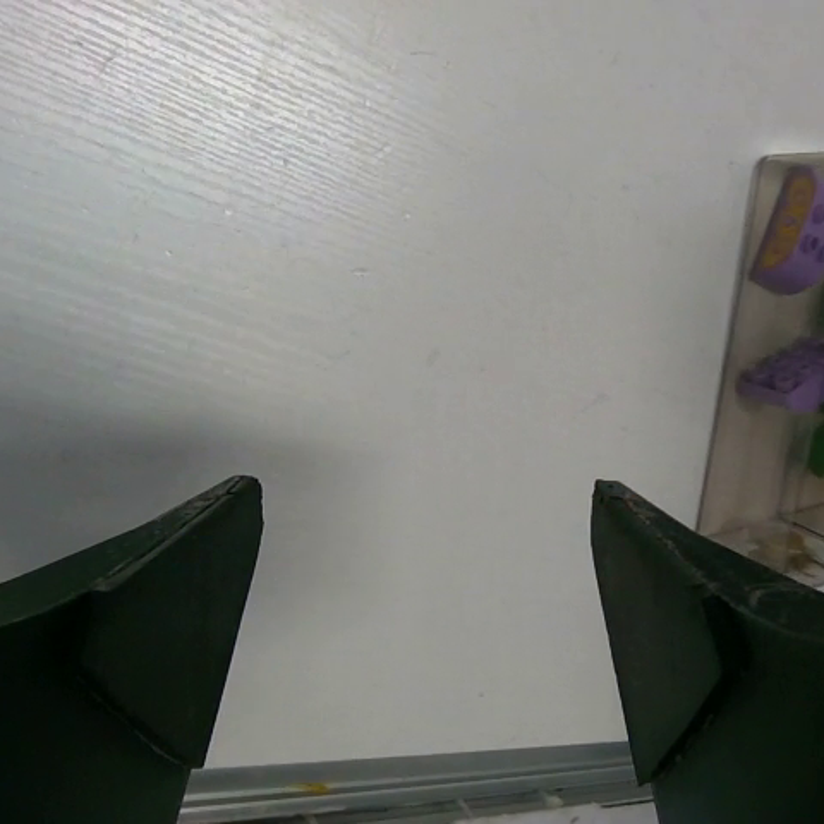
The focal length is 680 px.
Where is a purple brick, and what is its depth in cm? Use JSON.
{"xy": [809, 369], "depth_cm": 37.0}
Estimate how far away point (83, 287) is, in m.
0.22
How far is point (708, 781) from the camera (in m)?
0.08
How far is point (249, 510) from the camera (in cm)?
14.3
